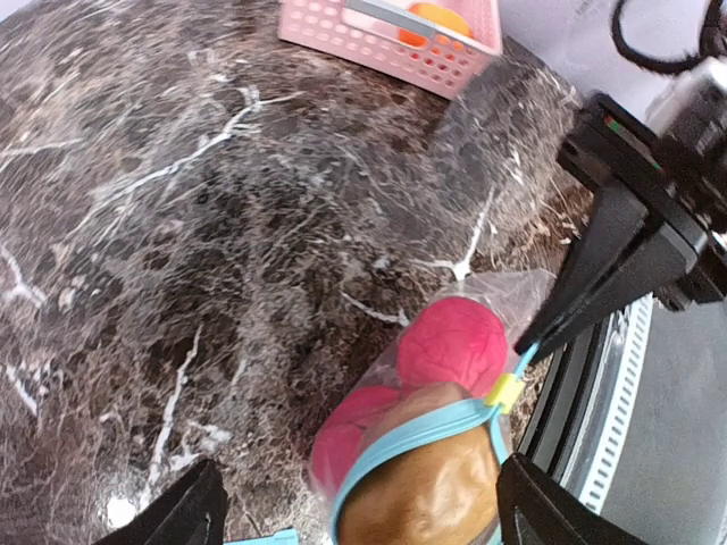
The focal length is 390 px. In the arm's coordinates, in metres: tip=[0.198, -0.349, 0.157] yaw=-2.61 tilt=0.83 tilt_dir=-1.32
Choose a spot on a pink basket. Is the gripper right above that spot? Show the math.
Pink basket: pixel (357, 31)
Where the gripper would land: (296, 444)
Gap right in the picture ≈ 0.033 m
Gap up in the picture ≈ 0.336 m
Picture right, in the arm's axes = (cos(yaw), sin(yaw)) = (cos(-2.61), sin(-2.61)) = (-0.862, -0.507)
Picture up, in the arm's axes = (-sin(yaw), cos(yaw)) = (0.507, -0.862)
Move = gap right * picture right + gap up * picture up = 0.033 * (-0.862, -0.507) + 0.336 * (0.507, -0.862) = (0.142, -0.306) m
Target = tip + move = (0.198, -0.349) + (0.142, -0.306) = (0.340, -0.655) m
Length of the move = sqrt(0.142^2 + (-0.306)^2) = 0.337 m
Lined up (within 0.02 m)? 0.337 >= 0.02, so no
